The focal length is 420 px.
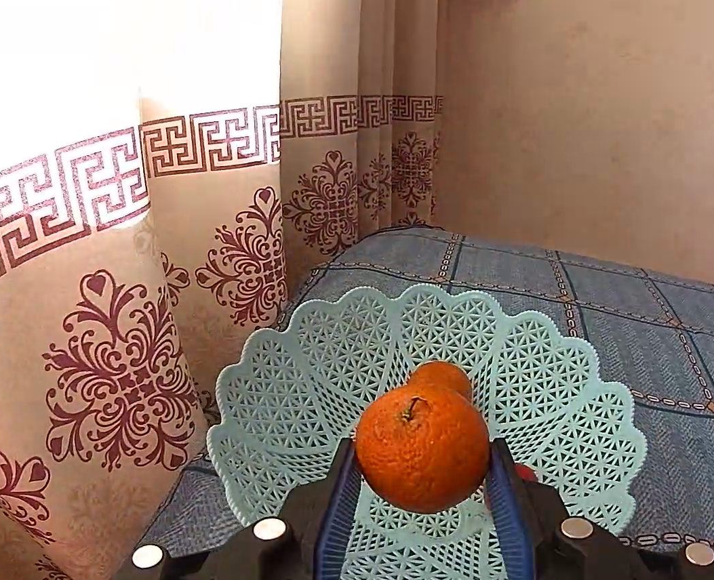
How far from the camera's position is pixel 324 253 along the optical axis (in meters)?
0.54

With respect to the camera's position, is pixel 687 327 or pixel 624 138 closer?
pixel 687 327

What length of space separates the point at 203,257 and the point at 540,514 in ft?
1.09

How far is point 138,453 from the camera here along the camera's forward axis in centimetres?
23.2

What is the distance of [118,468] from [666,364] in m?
0.43

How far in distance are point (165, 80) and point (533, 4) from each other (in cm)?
97.4

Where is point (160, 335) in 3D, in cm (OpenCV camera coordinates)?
(-12.0, 2.4, 23.3)

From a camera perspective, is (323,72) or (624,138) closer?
(323,72)

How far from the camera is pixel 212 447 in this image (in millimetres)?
157

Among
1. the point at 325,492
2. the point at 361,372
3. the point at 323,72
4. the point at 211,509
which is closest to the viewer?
the point at 325,492

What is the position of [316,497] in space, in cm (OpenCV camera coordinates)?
(-1.0, 4.6, 8.5)

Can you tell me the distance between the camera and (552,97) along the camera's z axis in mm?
907

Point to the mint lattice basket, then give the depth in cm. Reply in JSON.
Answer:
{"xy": [316, 391], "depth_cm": 24.8}

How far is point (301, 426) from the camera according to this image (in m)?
0.23

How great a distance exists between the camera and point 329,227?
1.731 ft

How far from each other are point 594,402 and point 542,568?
0.17 metres

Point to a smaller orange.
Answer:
(449,377)

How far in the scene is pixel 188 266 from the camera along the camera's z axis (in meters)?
0.35

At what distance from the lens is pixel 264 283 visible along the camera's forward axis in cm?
36.5
